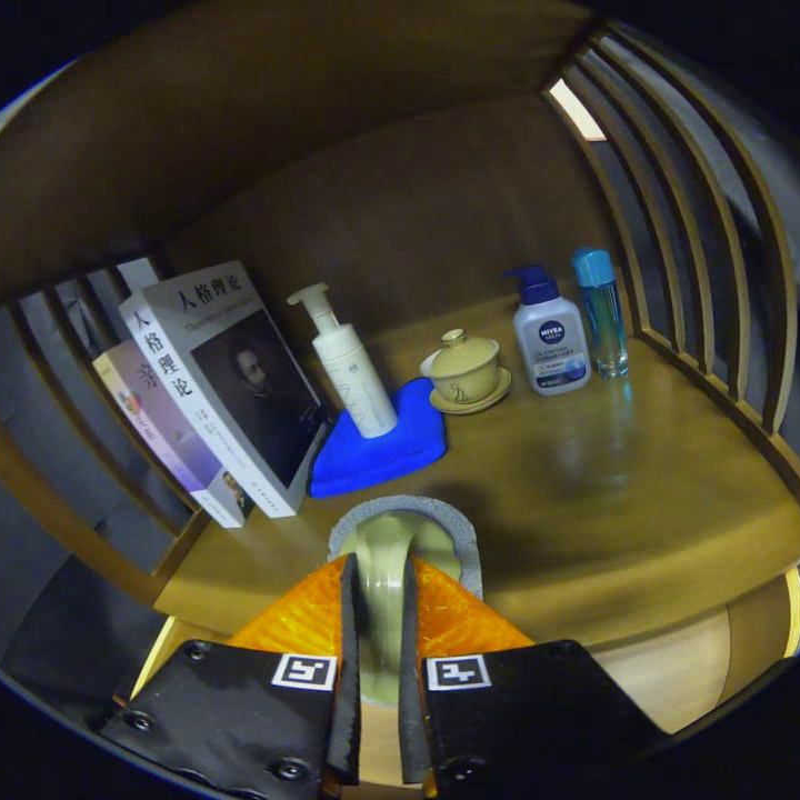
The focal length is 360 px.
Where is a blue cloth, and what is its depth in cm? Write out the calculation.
Location: (361, 462)
Endpoints: (316, 459), (441, 416)
Apparent size = √((441 - 316)² + (459 - 416)²) = 132 px
True size ≈ 12.9 cm
Depth = focal length · true size / apparent size = 360 · 12.9 / 132 = 35.2 cm
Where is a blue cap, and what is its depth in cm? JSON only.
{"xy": [588, 259], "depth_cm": 24.4}
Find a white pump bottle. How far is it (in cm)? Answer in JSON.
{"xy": [341, 353], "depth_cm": 33.0}
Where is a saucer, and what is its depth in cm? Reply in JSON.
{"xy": [446, 407], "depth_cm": 35.6}
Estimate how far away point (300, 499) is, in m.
0.339
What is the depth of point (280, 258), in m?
0.379
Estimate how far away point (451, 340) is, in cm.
34.6
